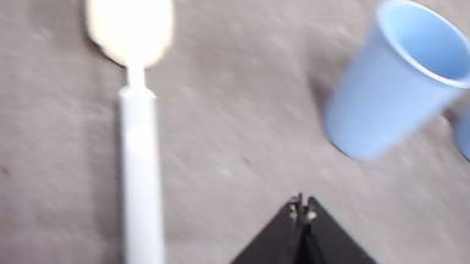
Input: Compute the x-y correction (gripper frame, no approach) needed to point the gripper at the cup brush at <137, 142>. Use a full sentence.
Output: To center the cup brush at <137, 142> on the tool axis, the gripper moves 9.8cm to the left and 6.3cm down.
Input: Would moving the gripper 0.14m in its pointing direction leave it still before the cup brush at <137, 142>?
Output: yes
